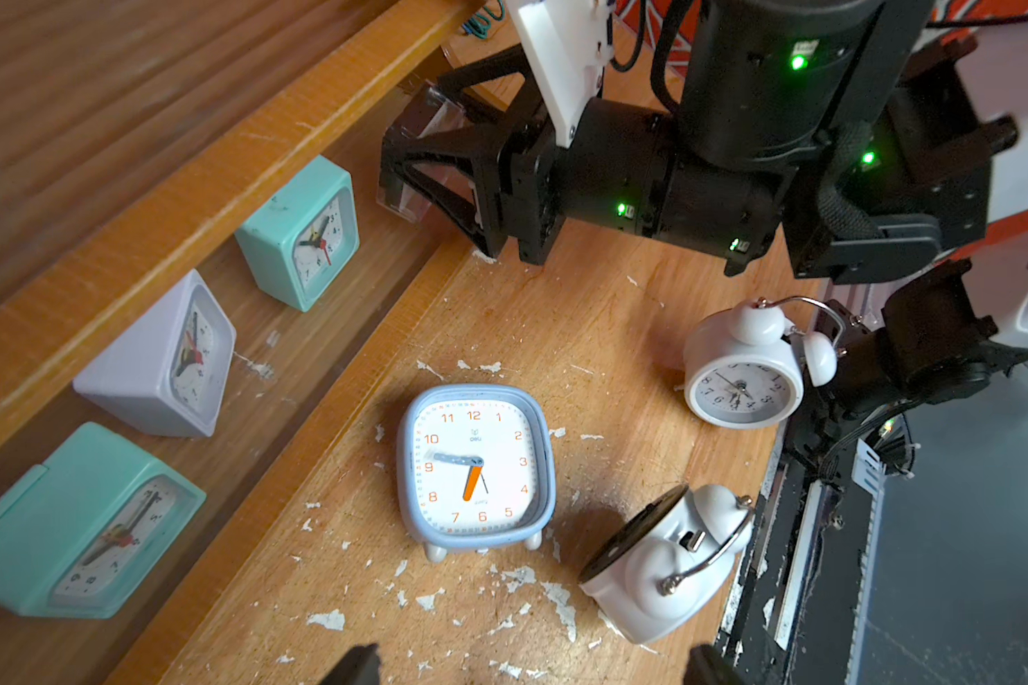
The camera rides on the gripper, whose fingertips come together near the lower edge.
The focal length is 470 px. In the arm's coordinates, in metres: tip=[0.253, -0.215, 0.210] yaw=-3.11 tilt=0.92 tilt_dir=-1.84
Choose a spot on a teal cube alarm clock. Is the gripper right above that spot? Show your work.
Teal cube alarm clock: pixel (82, 526)
Where the gripper would land: (406, 630)
Offset right in the picture ≈ -0.126 m
Offset up in the picture ≈ 0.037 m
Picture right, in the arm's axes = (cos(yaw), sin(yaw)) = (cos(-3.11), sin(-3.11)) = (-1.000, -0.032)
Picture up, in the arm's axes = (-sin(yaw), cos(yaw)) = (0.032, -1.000)
Move = offset right × picture right + offset up × picture up = -0.126 × (-1.000, -0.032) + 0.037 × (0.032, -1.000) = (0.127, -0.033) m
New position = tip + move = (0.253, -0.215) + (0.127, -0.033) = (0.380, -0.248) m
Length of the move = √(0.127² + (-0.033)²) = 0.131 m
Lined up (within 0.02 m)? 0.131 ≥ 0.02, so no
